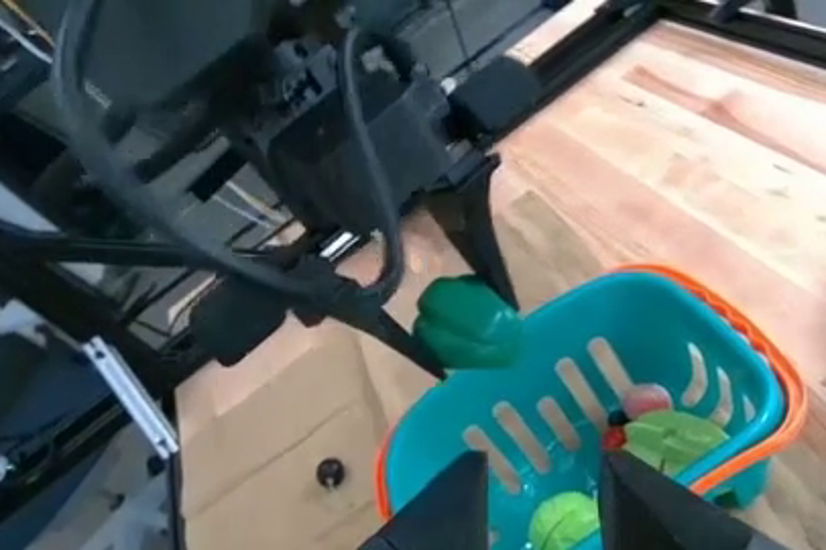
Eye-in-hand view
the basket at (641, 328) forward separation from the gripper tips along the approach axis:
12.8 inches
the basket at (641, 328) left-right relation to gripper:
right
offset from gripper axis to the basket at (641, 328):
3.5 inches to the right / 3.1 inches down
